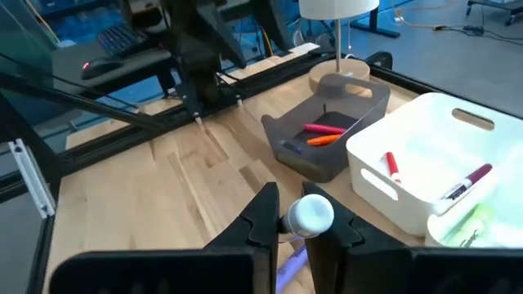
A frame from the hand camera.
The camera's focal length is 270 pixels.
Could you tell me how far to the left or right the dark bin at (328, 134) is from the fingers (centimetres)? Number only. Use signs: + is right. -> +10.5
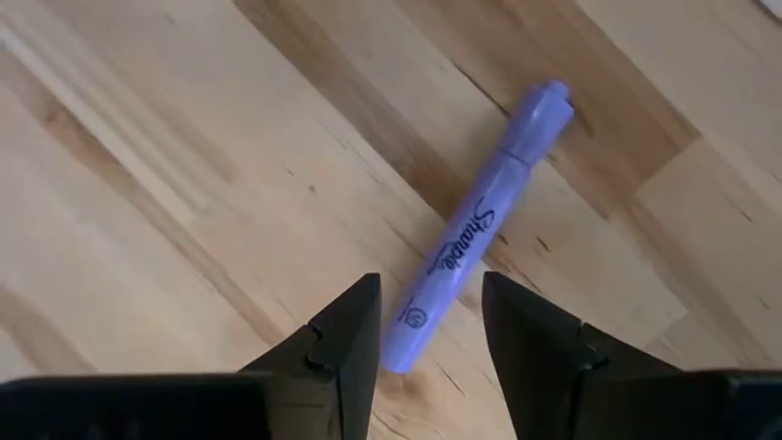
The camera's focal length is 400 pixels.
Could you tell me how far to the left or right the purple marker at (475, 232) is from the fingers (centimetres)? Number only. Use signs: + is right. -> +1.7
